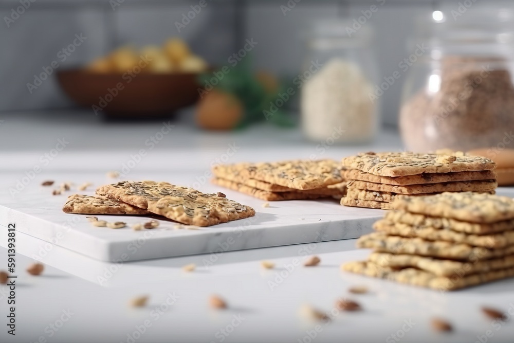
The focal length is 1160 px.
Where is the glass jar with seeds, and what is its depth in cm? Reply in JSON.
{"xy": [339, 84], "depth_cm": 145.1}
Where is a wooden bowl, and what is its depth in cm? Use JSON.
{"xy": [130, 92], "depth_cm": 164.2}
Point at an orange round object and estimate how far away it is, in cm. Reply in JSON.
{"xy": [218, 111], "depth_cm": 161.1}
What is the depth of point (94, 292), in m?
0.956
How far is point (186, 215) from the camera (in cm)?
104.3
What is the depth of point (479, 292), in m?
0.953
